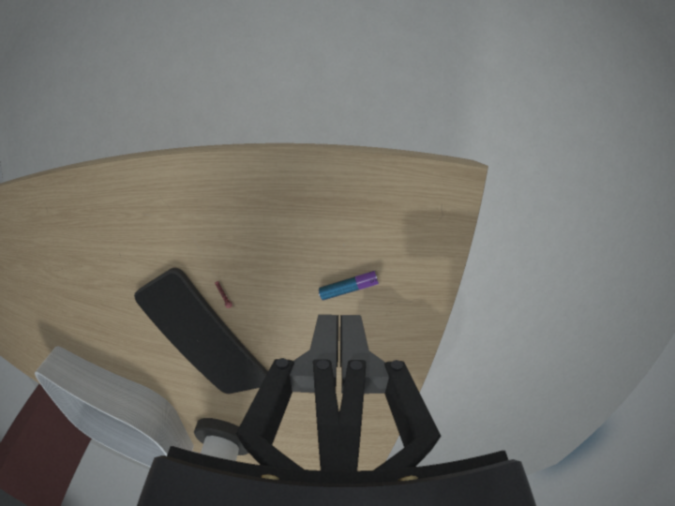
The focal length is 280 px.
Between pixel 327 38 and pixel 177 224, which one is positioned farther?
pixel 327 38

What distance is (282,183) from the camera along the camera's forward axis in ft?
0.582

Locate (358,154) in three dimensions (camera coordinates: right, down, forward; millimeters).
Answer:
(13, -62, 169)

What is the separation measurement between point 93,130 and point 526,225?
6.335 feet

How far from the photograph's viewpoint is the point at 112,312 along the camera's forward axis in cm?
23.5

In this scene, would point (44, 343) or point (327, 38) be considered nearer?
point (44, 343)

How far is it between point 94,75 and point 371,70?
1.166 m

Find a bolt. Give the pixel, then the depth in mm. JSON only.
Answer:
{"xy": [223, 295], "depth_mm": 213}

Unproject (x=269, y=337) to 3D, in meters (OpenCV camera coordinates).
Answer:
(-0.061, 0.076, 0.239)

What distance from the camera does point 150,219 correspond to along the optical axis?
0.188 metres

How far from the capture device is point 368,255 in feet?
0.658

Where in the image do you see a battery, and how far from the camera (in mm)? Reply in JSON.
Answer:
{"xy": [348, 285], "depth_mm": 201}

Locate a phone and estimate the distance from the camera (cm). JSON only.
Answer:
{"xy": [199, 333], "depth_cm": 22.9}

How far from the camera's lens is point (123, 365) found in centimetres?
27.9

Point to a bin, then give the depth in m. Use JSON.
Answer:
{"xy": [114, 403], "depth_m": 0.253}

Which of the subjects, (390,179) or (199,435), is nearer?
(390,179)

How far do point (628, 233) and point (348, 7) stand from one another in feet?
6.021

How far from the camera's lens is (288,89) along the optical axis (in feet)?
2.648

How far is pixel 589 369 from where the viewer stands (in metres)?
1.561

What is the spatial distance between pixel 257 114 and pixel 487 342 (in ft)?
4.948

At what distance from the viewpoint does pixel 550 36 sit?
0.638 metres
